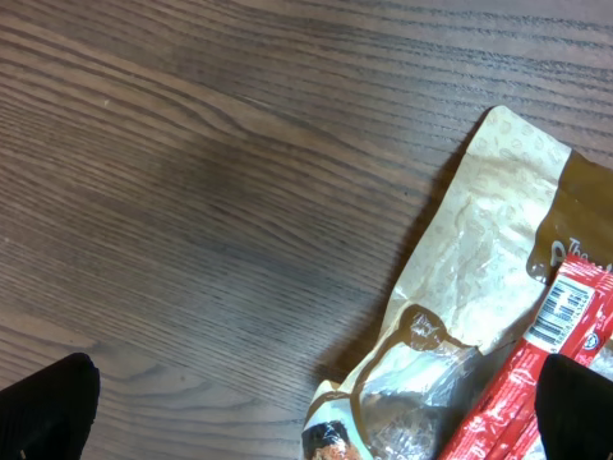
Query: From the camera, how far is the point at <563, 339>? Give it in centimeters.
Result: 17.4 cm
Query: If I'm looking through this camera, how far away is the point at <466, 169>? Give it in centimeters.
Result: 19.5 cm
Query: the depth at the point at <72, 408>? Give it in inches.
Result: 3.4 in
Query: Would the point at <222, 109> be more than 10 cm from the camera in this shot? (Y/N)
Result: Y
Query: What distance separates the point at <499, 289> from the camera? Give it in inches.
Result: 7.2 in
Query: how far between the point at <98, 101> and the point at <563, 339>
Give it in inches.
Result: 9.6 in
